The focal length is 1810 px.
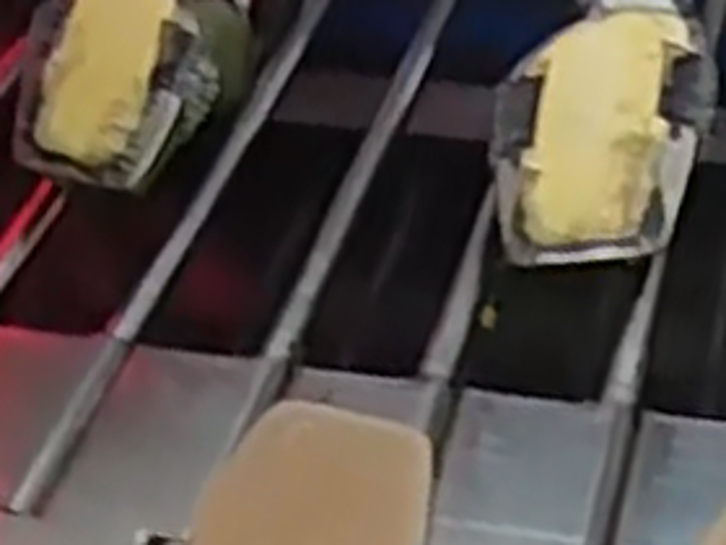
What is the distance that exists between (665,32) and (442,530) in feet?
0.793

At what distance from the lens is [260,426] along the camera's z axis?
64.7cm

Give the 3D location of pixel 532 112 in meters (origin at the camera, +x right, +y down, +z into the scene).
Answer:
(0.067, -0.063, 0.721)

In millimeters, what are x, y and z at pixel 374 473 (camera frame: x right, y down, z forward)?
(4, 69, 622)

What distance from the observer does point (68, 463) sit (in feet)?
2.101

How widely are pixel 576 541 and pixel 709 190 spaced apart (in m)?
0.447

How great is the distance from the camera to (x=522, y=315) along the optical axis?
1.008 metres

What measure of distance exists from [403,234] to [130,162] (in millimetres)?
357

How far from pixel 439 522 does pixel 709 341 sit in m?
0.437

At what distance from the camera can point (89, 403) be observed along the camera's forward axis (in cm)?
66.7

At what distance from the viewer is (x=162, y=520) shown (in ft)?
2.016

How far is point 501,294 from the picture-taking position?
100.7cm

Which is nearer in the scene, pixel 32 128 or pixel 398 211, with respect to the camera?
pixel 32 128

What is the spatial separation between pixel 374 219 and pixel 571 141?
359 mm

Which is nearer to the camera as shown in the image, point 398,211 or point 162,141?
point 162,141

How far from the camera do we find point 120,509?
0.617 m

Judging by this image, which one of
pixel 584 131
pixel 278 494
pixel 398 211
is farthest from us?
pixel 398 211

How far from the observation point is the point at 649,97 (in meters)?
0.715

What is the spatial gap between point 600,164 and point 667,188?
1.06 inches

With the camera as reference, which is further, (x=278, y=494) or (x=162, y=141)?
(x=162, y=141)

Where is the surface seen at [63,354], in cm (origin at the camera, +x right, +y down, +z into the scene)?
(-11.4, 3.1, 68.5)

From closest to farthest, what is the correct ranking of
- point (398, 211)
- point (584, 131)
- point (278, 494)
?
point (278, 494)
point (584, 131)
point (398, 211)

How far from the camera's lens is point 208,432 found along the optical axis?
0.648 m
